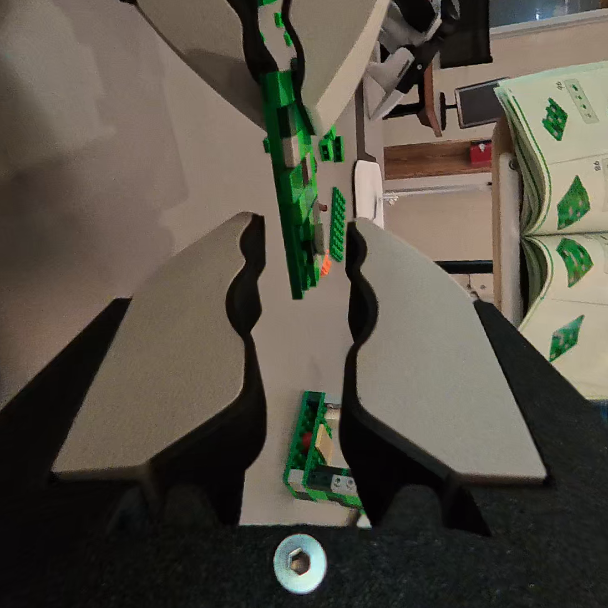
- Give the depth of the small green sub-build near (317, 454) relative to the camera.
(1) 156 mm
(2) 313 mm
- 2
- Estimate the distance that separates the assembly near (293, 183) and the small green sub-build near (317, 454).
(1) 234 mm
(2) 848 mm
(3) 446 mm
- 1
- Compute the depth of the assembly near (293, 183) in camera coordinates.
(1) 76 mm
(2) 119 mm
(3) 48 mm
(4) 30 mm
- 2
- If I'm looking through this camera, how far away is pixel (286, 148)?
(1) 75 mm
(2) 114 mm
(3) 32 mm
(4) 49 mm
- 2
- What's the difference between how far pixel (591, 350) is and how far pixel (30, 289) is from the camera?
(1) 657 mm
(2) 383 mm
(3) 223 mm
- 2
- Which one is closer to the lens, pixel (442, 400) or pixel (356, 319), in this image?
(1) pixel (356, 319)
(2) pixel (442, 400)
- 2
- Need depth of pixel (421, 390) from the camera.
(1) 158 mm
(2) 76 mm
- 2
